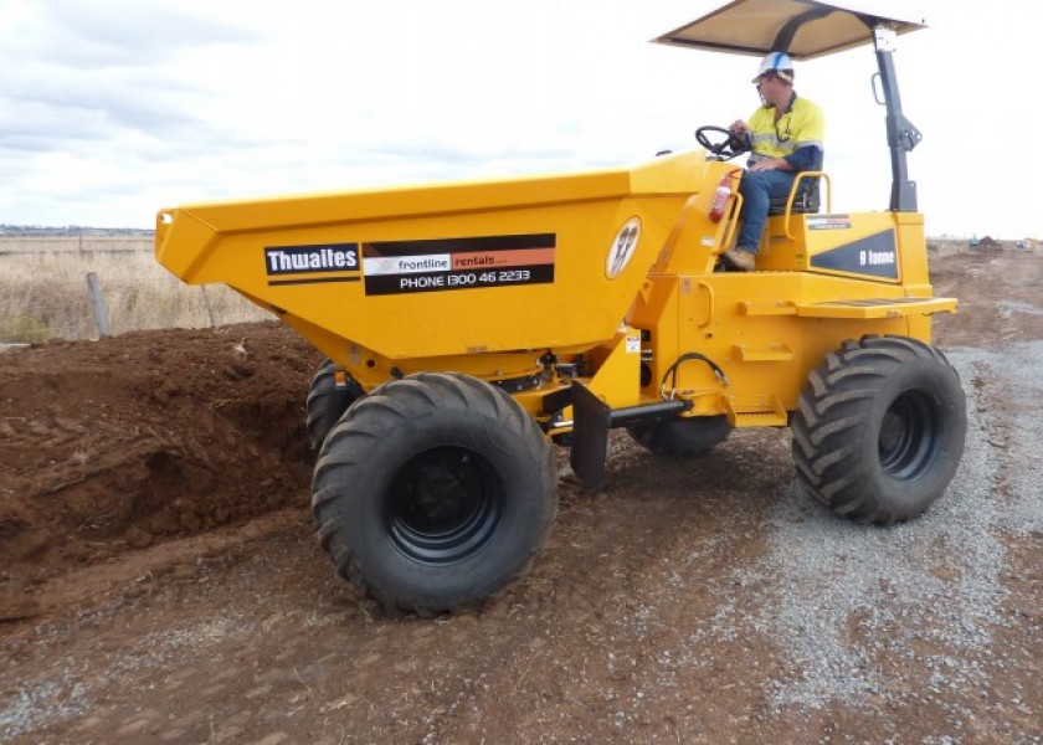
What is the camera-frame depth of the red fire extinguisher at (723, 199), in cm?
473.8
